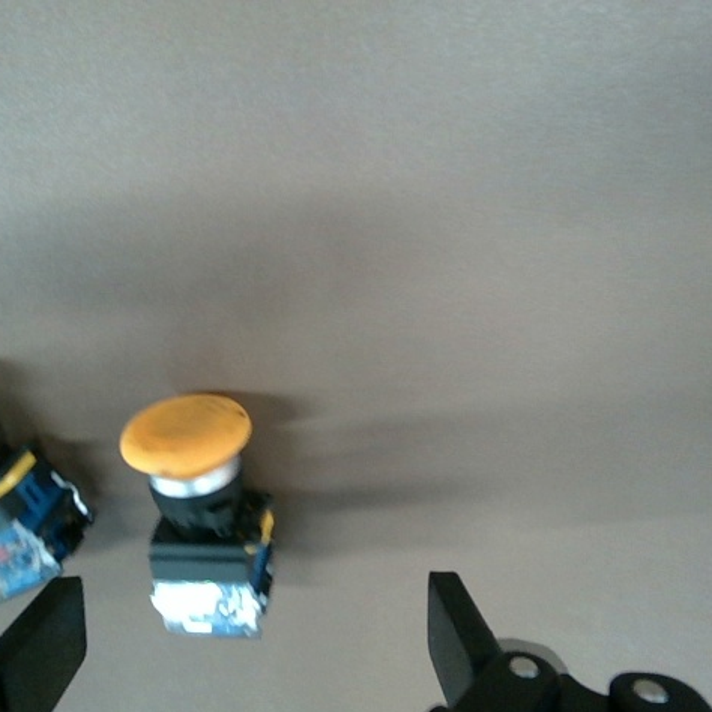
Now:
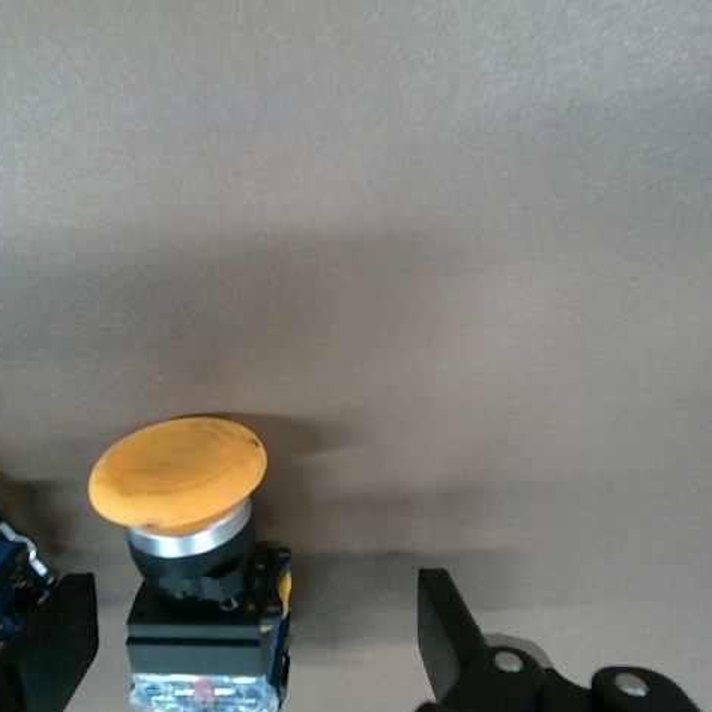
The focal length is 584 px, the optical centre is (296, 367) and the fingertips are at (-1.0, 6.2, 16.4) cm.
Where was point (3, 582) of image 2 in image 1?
[56, 516]
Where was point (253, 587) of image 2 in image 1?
[242, 521]
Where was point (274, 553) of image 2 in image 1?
[259, 496]
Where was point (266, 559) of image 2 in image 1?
[252, 501]
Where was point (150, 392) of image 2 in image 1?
[164, 375]
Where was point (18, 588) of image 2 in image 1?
[67, 522]
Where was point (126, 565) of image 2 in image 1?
[148, 503]
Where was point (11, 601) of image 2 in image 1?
[62, 531]
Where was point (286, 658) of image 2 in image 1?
[267, 575]
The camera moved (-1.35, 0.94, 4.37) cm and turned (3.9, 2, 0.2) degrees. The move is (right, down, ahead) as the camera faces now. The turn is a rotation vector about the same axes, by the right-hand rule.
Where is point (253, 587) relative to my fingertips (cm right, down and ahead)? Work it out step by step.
In image 1: (242, 521)
Lens distortion: small
With the camera's turn undone = (242, 521) rotated by (-3.9, -2, -0.2) degrees = (221, 565)
Shift in x = 221 - 253 = -32 px
Pixels from centre = 221 - 296 = -75 px
Depth = (focal length * move right - pixels from centre * move ahead) / shift = (584 * (-1.35) - (-75) * 4.37) / (-32) = (-788.4 - (-327.75)) / (-32) = -460.65 / (-32) = 14.4 cm
Right of the camera = (x - centre x) * depth / focal length = (253 - 296) * 14.4 / 584 = -1.1 cm
Down from the camera = (y - centre y) * depth / focal length = (587 - 367) * 14.4 / 584 = 5.4 cm
From the fingertips = (right, down, depth) - fingertips = (-1.1, 5.4, 14.4) - (-1.0, 6.2, 16.4) = (-0.1, -0.8, -2.0) cm
Is that point where the fingertips would close? yes
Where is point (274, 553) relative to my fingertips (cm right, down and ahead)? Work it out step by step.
In image 1: (259, 496)
Lens distortion: small
With the camera's turn undone = (259, 496) rotated by (-3.9, -2, -0.2) degrees = (238, 539)
Shift in x = 238 - 274 = -36 px
Pixels from centre = 238 - 296 = -58 px
Depth = (focal length * move right - pixels from centre * move ahead) / shift = (584 * (-1.35) - (-58) * 4.37) / (-36) = (-788.4 - (-253.46)) / (-36) = -534.94 / (-36) = 14.9 cm
Right of the camera = (x - centre x) * depth / focal length = (274 - 296) * 14.9 / 584 = -0.6 cm
Down from the camera = (y - centre y) * depth / focal length = (553 - 367) * 14.9 / 584 = 4.7 cm
From the fingertips = (right, down, depth) - fingertips = (-0.6, 4.7, 14.9) - (-1.0, 6.2, 16.4) = (0.4, -1.5, -1.5) cm
Is that point where the fingertips would close? maybe
